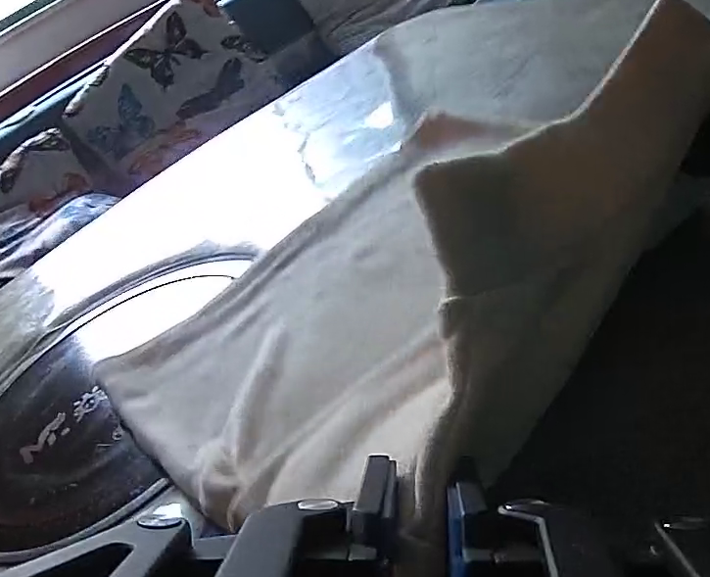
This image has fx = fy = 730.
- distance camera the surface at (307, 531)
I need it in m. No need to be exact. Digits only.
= 0.10
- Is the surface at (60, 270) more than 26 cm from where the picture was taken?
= yes
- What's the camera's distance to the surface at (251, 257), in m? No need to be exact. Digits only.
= 0.46
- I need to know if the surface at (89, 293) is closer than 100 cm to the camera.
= yes
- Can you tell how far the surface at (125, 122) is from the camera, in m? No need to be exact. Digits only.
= 2.07
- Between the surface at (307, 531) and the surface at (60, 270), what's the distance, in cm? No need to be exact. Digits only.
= 58
